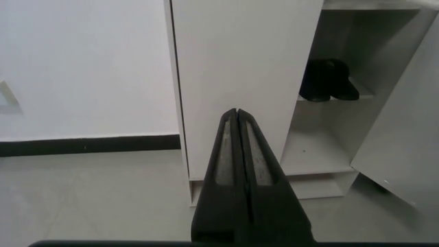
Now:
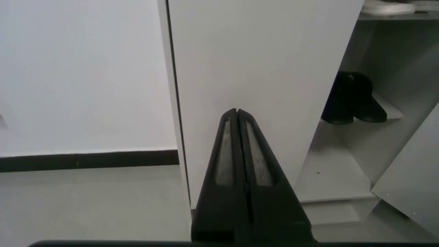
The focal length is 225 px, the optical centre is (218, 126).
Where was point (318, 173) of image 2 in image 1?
[304, 151]
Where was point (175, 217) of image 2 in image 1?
[176, 193]
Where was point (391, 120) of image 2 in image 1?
[363, 99]
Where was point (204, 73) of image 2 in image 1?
[201, 52]
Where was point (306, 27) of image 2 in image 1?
[281, 14]
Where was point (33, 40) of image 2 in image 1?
[49, 31]
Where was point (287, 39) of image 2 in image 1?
[266, 23]
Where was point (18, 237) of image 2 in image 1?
[34, 210]
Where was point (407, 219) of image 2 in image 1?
[385, 193]
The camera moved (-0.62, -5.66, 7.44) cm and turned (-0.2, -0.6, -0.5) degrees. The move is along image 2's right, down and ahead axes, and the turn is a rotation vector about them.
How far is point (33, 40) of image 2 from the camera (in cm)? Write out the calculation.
Match in image 1: (49, 31)
Lens distortion: small
Without the rotation = (49, 31) rotated by (0.2, 0.6, 0.5) degrees = (53, 29)
Parallax in x = 53 − 33 = 20 px
Pixels from centre = 53 − 218 = -165 px
Depth = (focal length × move right − pixels from centre × move ahead) / parallax = (225 × (-0.62) − (-165) × 7.44) / 20 = (-139.5 − (-1227.6)) / 20 = 1088.1 / 20 = 54.4 cm
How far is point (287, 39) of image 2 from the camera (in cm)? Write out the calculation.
Match in image 1: (266, 23)
Lens distortion: small
Without the rotation = (266, 23) rotated by (0.2, 0.6, 0.5) degrees = (269, 22)
Parallax in x = 269 − 287 = -18 px
Pixels from centre = 269 − 218 = 51 px
Depth = (focal length × move right − pixels from centre × move ahead) / parallax = (225 × (-0.62) − 51 × 7.44) / (-18) = (-139.5 − 379.44) / (-18) = -518.94 / (-18) = 28.8 cm
